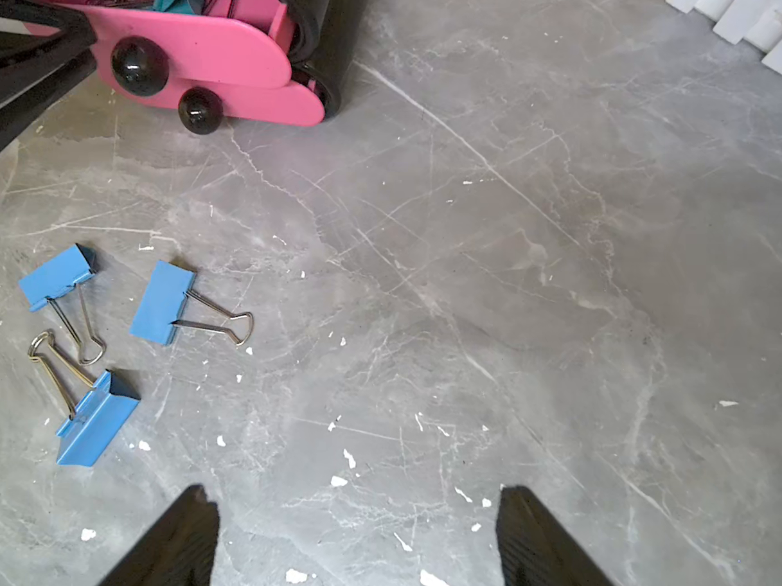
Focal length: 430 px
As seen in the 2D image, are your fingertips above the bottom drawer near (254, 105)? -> No.
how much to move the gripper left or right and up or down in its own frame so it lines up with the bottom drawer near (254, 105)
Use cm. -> 7.1 cm to the left; 4.2 cm up.
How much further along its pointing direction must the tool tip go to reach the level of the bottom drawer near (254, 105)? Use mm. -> Roughly 266 mm.
